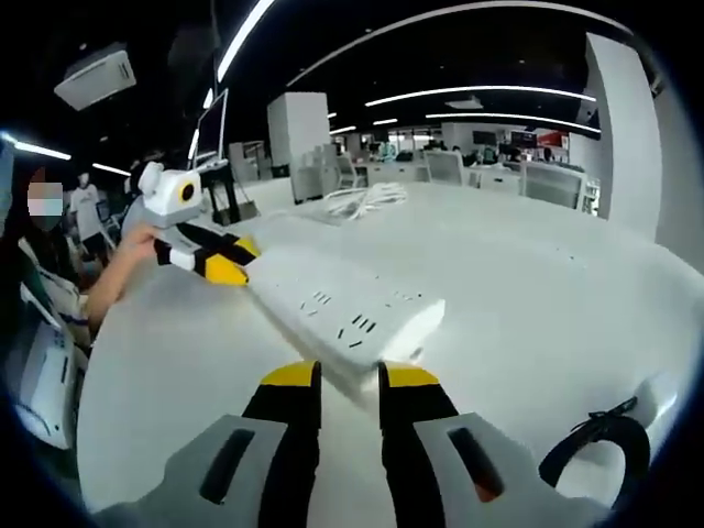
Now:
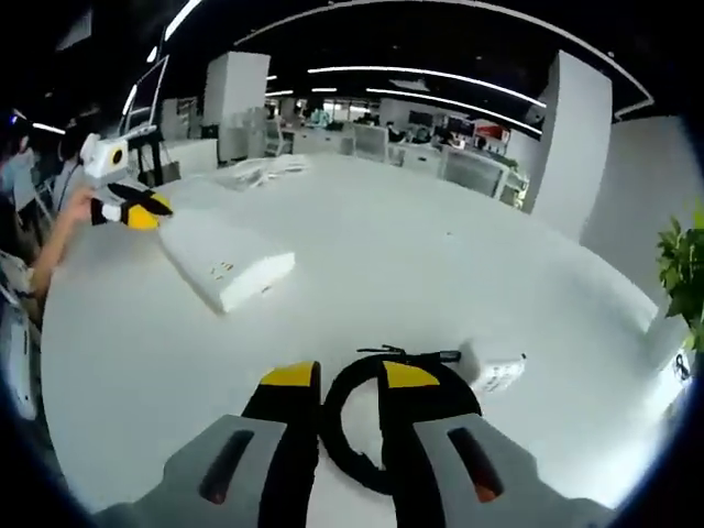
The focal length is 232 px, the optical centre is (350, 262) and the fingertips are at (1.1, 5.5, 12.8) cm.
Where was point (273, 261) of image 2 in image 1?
[424, 315]
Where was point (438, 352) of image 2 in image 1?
[622, 404]
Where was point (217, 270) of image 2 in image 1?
[348, 332]
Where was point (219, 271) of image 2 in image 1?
[353, 333]
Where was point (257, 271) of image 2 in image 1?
[409, 330]
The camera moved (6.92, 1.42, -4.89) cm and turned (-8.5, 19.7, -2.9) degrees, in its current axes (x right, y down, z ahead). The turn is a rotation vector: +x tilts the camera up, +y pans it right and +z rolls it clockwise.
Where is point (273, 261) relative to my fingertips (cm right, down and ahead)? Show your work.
Same point in image 1: (424, 315)
Lens distortion: too large to triangulate
Depth by eye ≈ 23.7 cm
Right of the camera ≈ -8.2 cm
Down from the camera ≈ -0.1 cm
Offset = (right, down, depth) − fingertips = (-8.2, -0.1, 23.7) − (1.1, 5.5, 12.8) = (-9.3, -5.6, 10.9) cm
Would the fingertips close on that exact spot? no
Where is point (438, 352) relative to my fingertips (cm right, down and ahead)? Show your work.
Same point in image 1: (622, 404)
Lens distortion: too large to triangulate
Depth by eye ≈ 14.9 cm
Right of the camera ≈ 6.3 cm
Down from the camera ≈ 6.5 cm
Offset = (right, down, depth) − fingertips = (6.3, 6.5, 14.9) − (1.1, 5.5, 12.8) = (5.2, 1.0, 2.1) cm
Would the fingertips close on that exact spot? no
